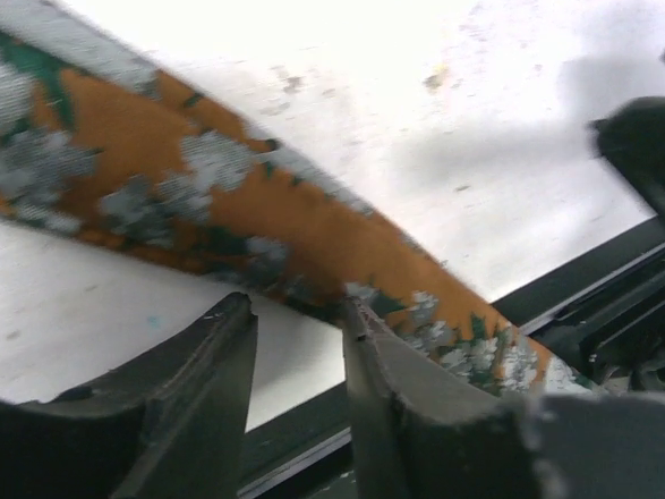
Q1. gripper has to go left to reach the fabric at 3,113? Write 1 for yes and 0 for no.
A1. 1

